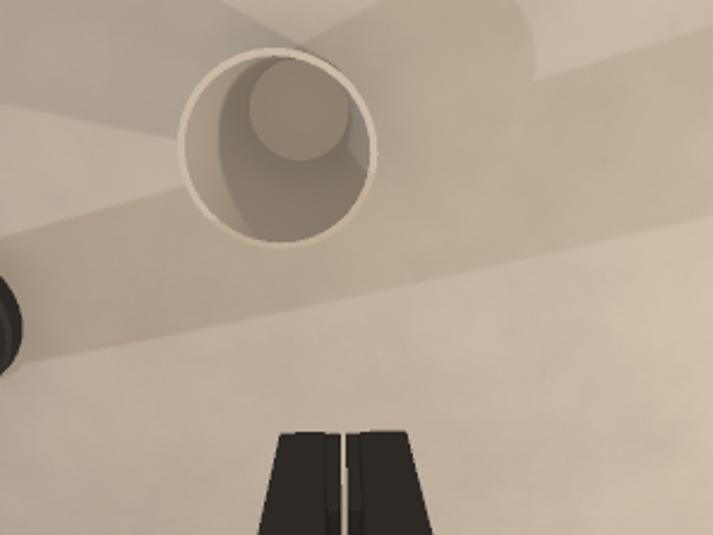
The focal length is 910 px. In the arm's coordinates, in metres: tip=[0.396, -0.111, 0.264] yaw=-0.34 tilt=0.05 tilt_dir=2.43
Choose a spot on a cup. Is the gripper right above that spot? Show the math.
Cup: pixel (277, 147)
Spot straight below the gripper: (365, 176)
Gap right in the image ≈ -0.049 m
Gap up in the image ≈ -0.008 m (measured parallel to the ground, though from here the point appears above the landing spot)
Image right, in the arm's axes = (cos(yaw), sin(yaw)) = (cos(-0.34), sin(-0.34)) = (0.943, -0.333)
Image up, in the arm's axes = (-sin(yaw), cos(yaw)) = (0.333, 0.943)
Move = gap right · image right + gap up · image up = -0.049 · (0.943, -0.333) + (-0.008) · (0.333, 0.943) = (-0.049, 0.009) m
Goal = tip + move = (0.396, -0.111) + (-0.049, 0.009) = (0.347, -0.102) m
Distance to move = √((-0.049)² + 0.009²) = 0.050 m
Lined up (within 0.02 m)? 0.050 ≥ 0.02, so no
